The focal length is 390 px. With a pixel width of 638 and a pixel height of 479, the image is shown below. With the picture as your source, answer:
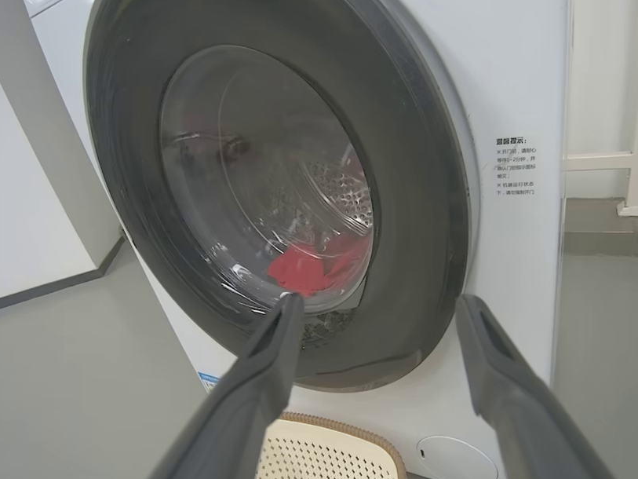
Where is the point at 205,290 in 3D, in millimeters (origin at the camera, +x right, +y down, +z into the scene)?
(-142, 66, 511)

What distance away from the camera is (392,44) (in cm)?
24.2

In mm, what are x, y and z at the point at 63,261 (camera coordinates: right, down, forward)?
(-887, 79, 1435)

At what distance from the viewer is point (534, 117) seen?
0.25m

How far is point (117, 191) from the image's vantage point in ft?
1.59

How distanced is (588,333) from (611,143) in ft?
1.55

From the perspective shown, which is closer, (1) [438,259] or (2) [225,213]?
(1) [438,259]

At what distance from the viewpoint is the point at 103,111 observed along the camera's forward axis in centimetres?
42.5

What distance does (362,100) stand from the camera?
0.28 meters

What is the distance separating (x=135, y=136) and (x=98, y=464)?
2.119ft

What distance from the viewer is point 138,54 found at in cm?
36.9

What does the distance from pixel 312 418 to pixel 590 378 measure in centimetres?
44.2

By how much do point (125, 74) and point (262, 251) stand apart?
24.2cm

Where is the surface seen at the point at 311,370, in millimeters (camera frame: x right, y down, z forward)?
(-6, 149, 435)

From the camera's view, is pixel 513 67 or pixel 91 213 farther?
pixel 91 213

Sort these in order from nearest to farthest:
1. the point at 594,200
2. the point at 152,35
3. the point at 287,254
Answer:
the point at 152,35, the point at 287,254, the point at 594,200

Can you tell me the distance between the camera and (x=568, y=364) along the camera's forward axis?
58.5cm

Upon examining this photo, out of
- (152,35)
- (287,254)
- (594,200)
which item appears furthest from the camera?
(594,200)

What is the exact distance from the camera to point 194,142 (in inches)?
18.10

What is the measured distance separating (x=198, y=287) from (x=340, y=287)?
19.9cm

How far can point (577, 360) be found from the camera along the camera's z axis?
585 mm

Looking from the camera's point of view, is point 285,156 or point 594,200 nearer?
point 285,156

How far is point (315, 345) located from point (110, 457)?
58.4 centimetres
